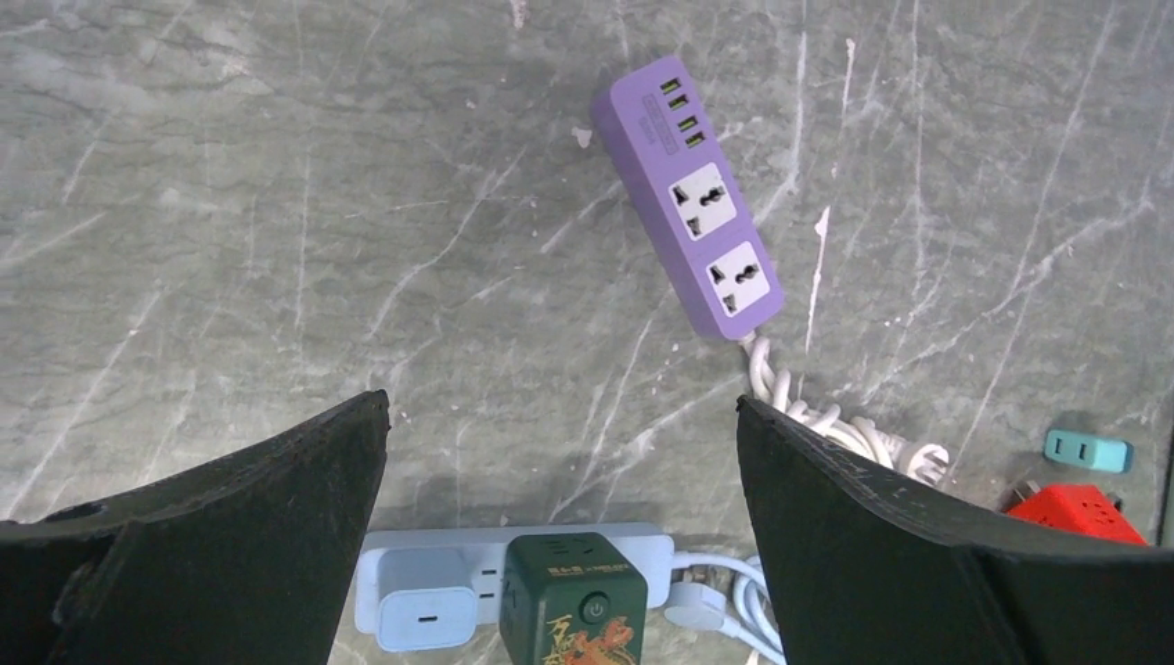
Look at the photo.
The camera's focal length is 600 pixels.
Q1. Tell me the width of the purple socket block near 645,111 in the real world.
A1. 2.2 inches

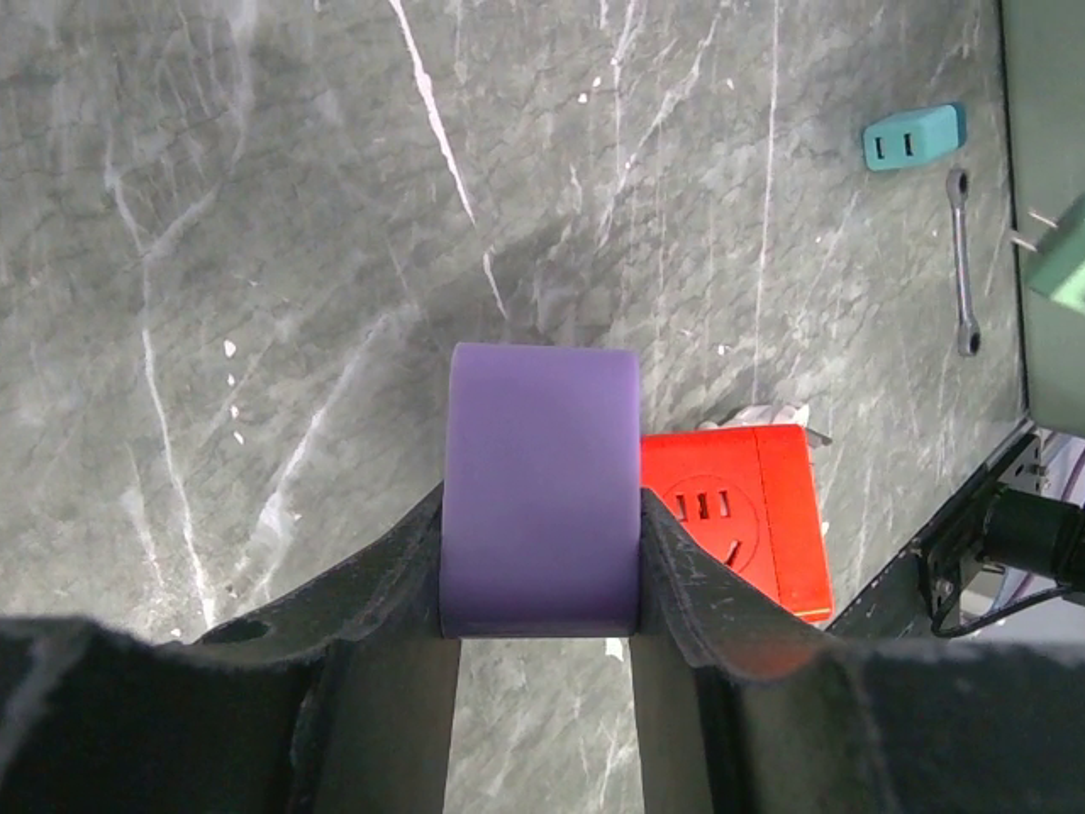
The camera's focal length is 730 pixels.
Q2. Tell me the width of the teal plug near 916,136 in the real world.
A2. 1.2 inches

